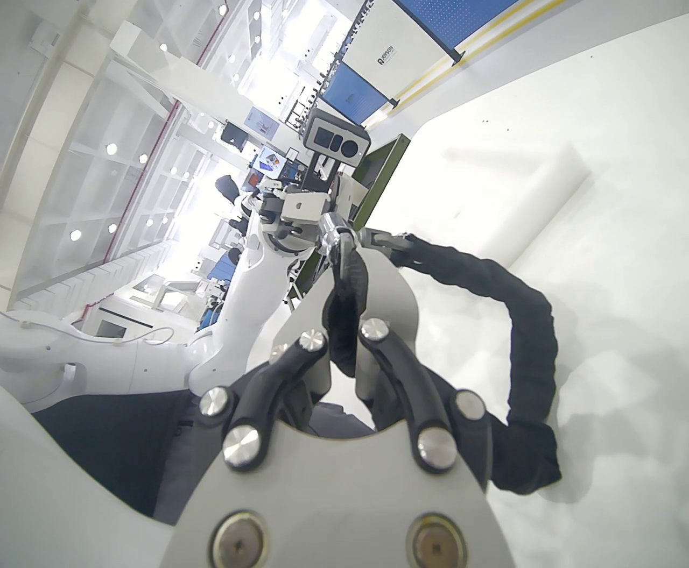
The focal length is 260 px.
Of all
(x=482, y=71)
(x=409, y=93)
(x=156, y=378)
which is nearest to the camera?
(x=156, y=378)

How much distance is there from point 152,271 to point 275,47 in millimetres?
6136

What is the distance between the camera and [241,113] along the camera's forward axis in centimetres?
425.7

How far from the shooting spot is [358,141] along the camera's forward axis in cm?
26.6

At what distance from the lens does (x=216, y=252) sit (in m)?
6.223

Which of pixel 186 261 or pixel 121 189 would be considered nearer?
pixel 121 189

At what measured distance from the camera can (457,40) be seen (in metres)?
2.463

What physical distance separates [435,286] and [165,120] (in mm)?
7147

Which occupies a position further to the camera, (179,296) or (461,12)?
(179,296)

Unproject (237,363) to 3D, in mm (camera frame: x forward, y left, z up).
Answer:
(409, 173, -144)

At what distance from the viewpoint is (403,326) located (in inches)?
3.85

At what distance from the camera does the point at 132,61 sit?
343.5 cm

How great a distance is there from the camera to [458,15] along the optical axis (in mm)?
2223

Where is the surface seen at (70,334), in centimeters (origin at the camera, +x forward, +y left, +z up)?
(34.3, 39.6, -8.7)

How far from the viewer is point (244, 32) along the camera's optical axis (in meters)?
5.471

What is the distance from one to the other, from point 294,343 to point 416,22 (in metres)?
3.534

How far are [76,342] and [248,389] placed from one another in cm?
45.2

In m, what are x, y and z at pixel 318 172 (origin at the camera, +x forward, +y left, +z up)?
(0.288, 0.029, 0.113)

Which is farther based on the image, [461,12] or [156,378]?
[461,12]

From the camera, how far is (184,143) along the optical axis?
19.088 ft

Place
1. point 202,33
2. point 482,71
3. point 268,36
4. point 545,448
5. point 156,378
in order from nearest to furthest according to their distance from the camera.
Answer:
point 545,448
point 156,378
point 482,71
point 202,33
point 268,36

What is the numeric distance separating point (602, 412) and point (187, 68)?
5712mm

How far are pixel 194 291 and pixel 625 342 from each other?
6.601m
